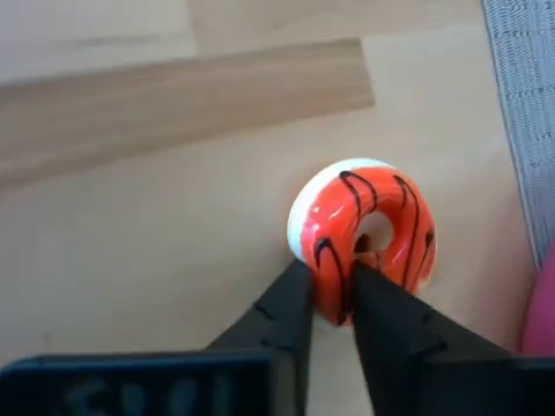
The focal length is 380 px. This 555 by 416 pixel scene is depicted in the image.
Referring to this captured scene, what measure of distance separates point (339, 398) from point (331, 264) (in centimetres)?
5.2

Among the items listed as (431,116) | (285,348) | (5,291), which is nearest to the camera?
(285,348)

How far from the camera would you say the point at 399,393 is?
0.203ft

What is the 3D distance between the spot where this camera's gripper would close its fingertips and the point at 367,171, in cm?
3.3

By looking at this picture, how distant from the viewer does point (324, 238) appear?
3.99 inches

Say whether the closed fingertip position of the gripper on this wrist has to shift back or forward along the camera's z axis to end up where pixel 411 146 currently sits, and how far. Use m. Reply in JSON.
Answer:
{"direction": "forward", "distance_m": 0.027}

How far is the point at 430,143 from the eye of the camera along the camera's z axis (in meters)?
0.139

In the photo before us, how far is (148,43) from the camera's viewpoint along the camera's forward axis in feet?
0.343

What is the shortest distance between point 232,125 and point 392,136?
0.058 meters

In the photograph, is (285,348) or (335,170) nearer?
(285,348)

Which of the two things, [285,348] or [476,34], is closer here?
[285,348]

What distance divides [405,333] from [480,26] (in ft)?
0.479

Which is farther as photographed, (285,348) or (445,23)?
(445,23)

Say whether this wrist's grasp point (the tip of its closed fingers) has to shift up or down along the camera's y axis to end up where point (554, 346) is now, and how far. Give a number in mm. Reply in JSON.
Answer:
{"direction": "down", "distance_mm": 30}

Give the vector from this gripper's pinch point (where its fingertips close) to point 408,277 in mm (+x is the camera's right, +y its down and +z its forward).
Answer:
(24, 2, 6)

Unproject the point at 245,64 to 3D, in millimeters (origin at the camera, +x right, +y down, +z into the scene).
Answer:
(-9, -43, 114)

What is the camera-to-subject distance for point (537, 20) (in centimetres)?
16.4

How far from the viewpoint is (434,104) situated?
0.140 m

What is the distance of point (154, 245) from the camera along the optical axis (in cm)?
10.3

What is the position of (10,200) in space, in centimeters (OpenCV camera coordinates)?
(-6.3, -0.2, 9.2)

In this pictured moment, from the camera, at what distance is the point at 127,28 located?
103mm

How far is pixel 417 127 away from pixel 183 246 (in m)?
0.094

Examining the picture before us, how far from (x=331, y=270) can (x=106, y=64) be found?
8.1 cm

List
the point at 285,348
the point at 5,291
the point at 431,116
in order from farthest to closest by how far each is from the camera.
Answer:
the point at 431,116
the point at 5,291
the point at 285,348

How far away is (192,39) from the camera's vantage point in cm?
10.9

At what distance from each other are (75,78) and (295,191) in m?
0.067

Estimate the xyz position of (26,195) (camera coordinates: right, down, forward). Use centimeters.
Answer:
(-6.0, -0.3, 9.3)
